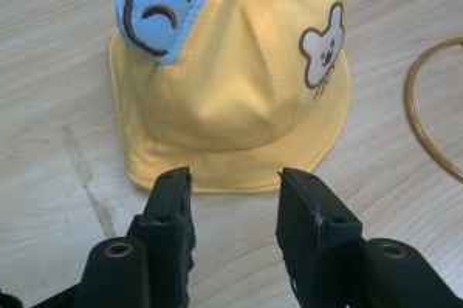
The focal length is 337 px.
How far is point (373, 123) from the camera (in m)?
0.272
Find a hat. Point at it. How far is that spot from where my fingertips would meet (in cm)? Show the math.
Where the fingertips would meet: at (232, 208), depth ≈ 11.4 cm
Hat: at (232, 93), depth ≈ 19.0 cm
Ahead = object depth − fingertip depth = 19.0 − 11.4 = 7.6 cm
Right of the fingertips ≈ 0.7 cm
Down from the fingertips ≈ -6.0 cm
Distance = √(ahead² + right² + down²) = √(7.6² + 0.7² + (-6.0)²) = 9.7 cm
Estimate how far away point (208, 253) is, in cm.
23.5
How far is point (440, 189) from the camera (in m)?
0.251
